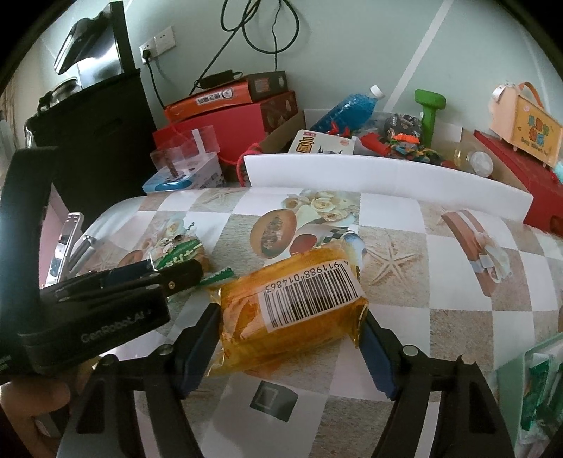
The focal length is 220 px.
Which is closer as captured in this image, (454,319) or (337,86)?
(454,319)

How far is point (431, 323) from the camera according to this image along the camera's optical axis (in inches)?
4.54

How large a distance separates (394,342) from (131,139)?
23.10 inches

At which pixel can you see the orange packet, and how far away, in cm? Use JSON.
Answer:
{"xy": [282, 310], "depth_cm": 9.8}

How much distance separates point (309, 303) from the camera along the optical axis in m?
0.096

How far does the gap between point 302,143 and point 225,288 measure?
291 millimetres

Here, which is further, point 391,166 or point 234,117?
point 234,117

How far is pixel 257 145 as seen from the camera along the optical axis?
0.286 m

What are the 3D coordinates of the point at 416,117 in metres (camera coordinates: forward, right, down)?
(0.340, 0.283, -0.282)

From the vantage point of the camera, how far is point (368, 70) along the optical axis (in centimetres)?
33.5

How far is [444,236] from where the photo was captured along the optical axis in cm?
15.4

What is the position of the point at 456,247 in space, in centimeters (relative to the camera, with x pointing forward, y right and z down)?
(14.4, 14.8, -0.1)

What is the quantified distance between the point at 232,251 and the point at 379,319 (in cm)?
12.9

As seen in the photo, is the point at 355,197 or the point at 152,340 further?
the point at 355,197

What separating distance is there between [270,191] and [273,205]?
0.027 metres

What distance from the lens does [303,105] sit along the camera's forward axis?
0.450m

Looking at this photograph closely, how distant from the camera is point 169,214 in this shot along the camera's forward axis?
0.241 metres

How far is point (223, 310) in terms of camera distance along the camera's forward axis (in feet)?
0.351
